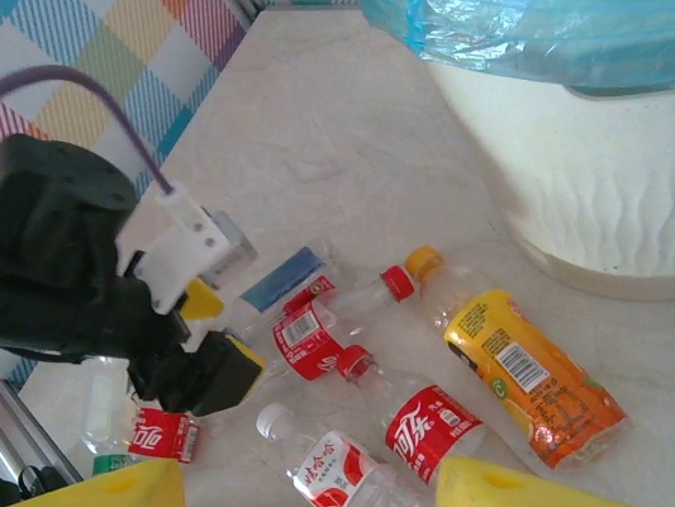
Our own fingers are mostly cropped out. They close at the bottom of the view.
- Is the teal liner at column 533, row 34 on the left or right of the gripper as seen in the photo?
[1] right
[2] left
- 1
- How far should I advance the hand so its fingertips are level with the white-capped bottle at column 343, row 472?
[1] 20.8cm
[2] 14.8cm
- 1
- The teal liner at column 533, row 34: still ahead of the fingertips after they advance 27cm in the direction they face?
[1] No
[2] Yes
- 1
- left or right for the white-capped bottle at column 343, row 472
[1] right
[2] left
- 1
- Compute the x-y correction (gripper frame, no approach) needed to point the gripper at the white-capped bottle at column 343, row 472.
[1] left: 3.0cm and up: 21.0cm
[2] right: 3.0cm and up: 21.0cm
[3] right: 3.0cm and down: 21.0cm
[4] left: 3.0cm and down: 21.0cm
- 3
